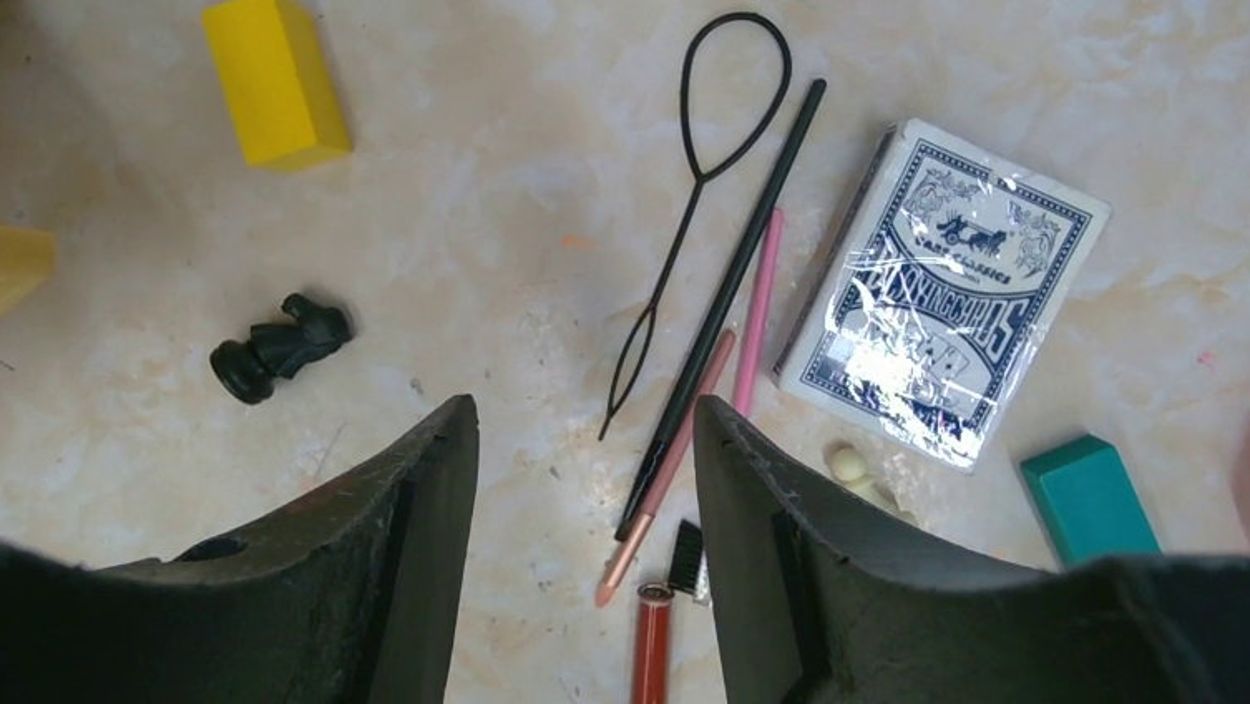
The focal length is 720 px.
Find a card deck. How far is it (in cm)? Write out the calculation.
Pixel: (943, 289)
Endpoints: (875, 432), (1003, 159)
Span in the image = √((1003 − 875)² + (432 − 159)²) = 302 px
Real span ≈ 8.9 cm
Depth = focal length × real span ÷ span in the image = 720 × 8.9 ÷ 302 = 21.2 cm
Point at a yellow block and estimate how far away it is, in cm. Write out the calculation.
Pixel: (278, 78)
Endpoints: (224, 97), (326, 64)
Span in the image = √((326 − 224)² + (97 − 64)²) = 107 px
Real span ≈ 3.4 cm
Depth = focal length × real span ÷ span in the image = 720 × 3.4 ÷ 107 = 22.9 cm
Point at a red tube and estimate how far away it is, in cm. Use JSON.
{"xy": [651, 646], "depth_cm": 24.1}
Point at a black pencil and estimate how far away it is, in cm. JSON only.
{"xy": [726, 296], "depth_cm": 23.4}
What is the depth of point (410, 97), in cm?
24.2
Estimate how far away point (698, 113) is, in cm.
23.4
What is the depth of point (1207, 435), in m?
0.228
